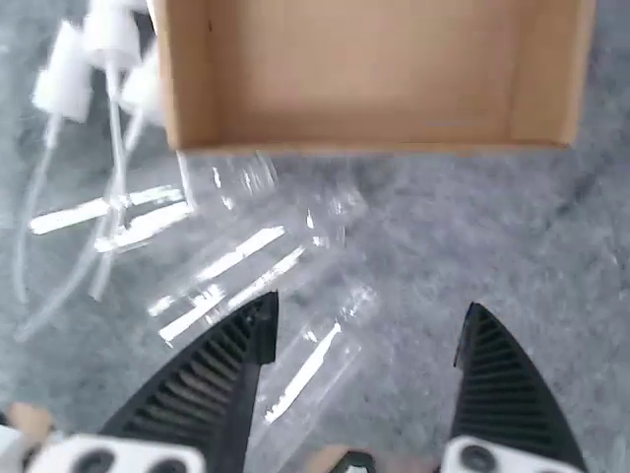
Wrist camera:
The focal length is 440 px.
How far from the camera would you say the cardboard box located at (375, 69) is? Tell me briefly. Maybe 8.6 in.
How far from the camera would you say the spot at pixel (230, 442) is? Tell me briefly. Maybe 3.4 in.
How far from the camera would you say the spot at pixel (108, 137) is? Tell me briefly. Maybe 9.1 in.
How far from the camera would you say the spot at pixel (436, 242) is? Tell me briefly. Maybe 9.2 in.
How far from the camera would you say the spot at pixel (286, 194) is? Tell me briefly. Maybe 9.2 in.
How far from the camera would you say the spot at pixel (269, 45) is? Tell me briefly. Maybe 8.6 in.
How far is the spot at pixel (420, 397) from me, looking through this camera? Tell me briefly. Roughly 10.0 in.
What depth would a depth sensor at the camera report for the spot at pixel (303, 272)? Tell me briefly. About 9.5 in from the camera.
